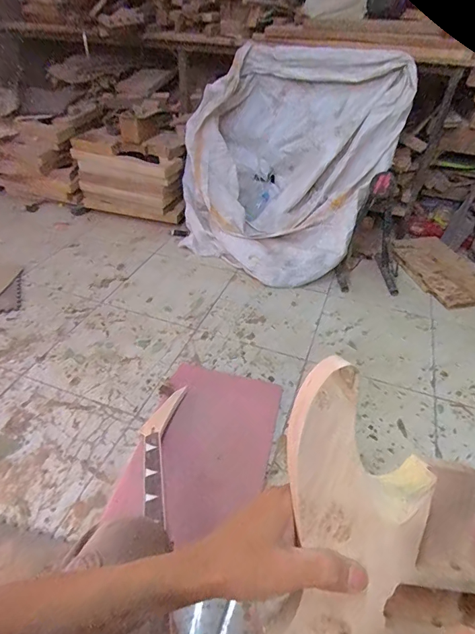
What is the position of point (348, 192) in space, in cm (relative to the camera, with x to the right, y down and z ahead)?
(44.6, -49.7, 153.1)

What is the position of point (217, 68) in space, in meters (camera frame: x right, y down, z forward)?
(-0.094, -1.180, 1.815)

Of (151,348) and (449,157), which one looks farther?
(449,157)

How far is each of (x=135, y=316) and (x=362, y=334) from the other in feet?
2.671

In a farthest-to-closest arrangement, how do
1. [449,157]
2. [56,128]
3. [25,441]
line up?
1. [56,128]
2. [449,157]
3. [25,441]

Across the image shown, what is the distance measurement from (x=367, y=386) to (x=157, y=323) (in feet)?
2.398

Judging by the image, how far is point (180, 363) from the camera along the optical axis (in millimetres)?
1215

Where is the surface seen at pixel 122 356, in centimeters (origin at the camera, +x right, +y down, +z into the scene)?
(-37.3, 12.8, 124.3)

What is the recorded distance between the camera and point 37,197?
6.528ft

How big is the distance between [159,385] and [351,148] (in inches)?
45.91

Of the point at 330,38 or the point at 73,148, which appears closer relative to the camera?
the point at 330,38

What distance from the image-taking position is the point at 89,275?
154.5cm

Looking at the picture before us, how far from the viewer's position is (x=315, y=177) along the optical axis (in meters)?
1.607

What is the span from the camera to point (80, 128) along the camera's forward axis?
1.899 metres

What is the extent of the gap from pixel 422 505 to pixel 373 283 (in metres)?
1.372

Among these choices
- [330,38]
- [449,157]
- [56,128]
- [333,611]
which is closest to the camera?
[333,611]

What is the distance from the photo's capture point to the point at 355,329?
1377 mm

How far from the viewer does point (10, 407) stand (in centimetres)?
107.4

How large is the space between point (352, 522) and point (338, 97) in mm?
1626

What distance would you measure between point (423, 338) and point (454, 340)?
10.3cm

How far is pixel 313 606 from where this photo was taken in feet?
0.966

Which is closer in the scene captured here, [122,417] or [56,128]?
[122,417]

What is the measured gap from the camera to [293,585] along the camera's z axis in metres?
0.274
